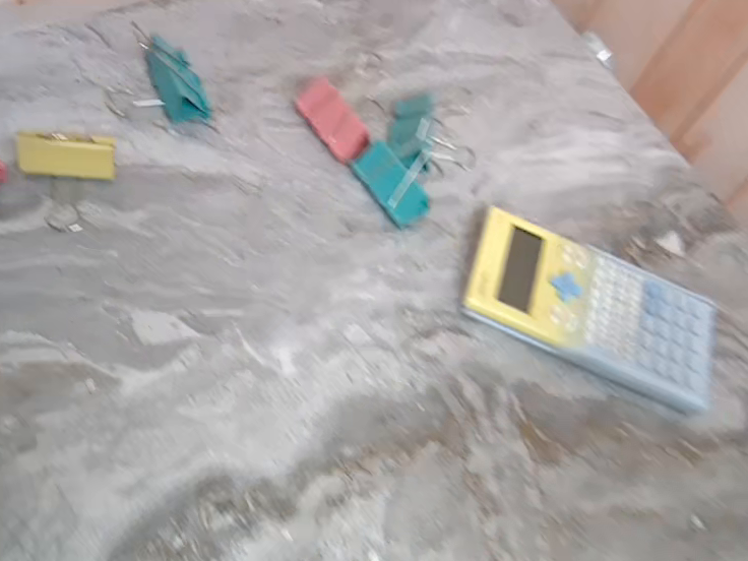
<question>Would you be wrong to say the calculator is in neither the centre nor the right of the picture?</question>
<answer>yes</answer>
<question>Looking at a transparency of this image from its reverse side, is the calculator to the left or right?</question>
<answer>left</answer>
